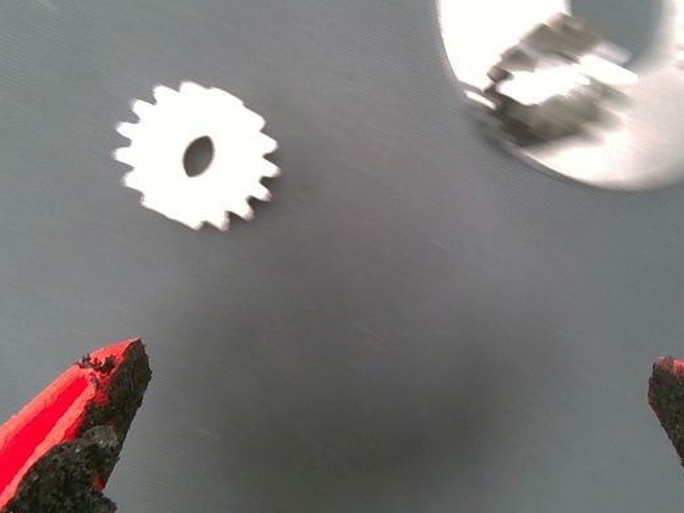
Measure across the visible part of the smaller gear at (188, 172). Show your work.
Real size ≈ 4.2 cm
Edges: (167, 215), (227, 94)
Apparent size = sqrt((227 - 167)^2 + (215 - 94)^2) = 135 px
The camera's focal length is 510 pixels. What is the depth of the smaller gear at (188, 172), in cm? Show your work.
Depth = focal length * real size / apparent size = 510 * 4.2 / 135 = 15.9 cm
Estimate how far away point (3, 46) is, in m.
0.165
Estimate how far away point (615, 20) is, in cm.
20.8
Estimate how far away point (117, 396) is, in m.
0.087
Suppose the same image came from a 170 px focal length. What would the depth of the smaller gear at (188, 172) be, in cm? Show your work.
Depth = focal length * real size / apparent size = 170 * 4.2 / 135 = 5.3 cm
